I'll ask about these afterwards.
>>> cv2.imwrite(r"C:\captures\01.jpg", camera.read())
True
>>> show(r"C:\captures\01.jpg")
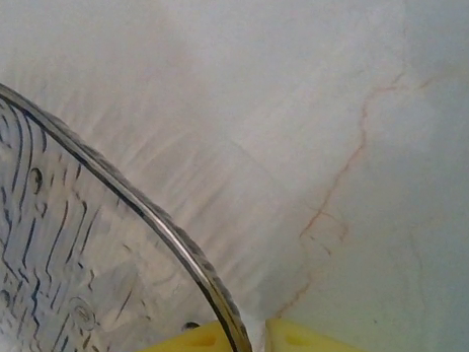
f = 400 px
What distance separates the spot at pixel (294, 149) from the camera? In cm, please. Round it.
8 cm
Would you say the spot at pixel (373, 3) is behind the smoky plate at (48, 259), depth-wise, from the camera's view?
nope
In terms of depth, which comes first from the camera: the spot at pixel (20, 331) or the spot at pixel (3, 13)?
the spot at pixel (3, 13)
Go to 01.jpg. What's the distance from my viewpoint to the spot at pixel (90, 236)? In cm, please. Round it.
12 cm
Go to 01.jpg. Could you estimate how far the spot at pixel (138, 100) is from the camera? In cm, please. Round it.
9 cm
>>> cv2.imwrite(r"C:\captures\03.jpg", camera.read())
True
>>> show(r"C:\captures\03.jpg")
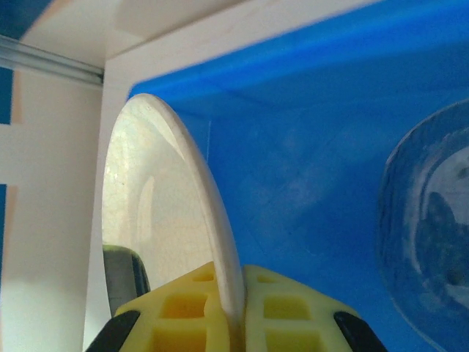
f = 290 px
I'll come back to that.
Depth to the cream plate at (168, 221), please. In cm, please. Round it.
14 cm
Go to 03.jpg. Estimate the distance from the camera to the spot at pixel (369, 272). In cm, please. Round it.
20 cm
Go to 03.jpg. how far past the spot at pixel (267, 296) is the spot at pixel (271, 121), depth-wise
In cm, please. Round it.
19 cm
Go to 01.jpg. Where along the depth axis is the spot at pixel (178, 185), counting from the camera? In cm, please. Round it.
10 cm
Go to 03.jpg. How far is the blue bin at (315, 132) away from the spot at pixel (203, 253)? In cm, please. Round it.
15 cm
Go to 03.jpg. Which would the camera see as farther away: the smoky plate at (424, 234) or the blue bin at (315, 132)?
the blue bin
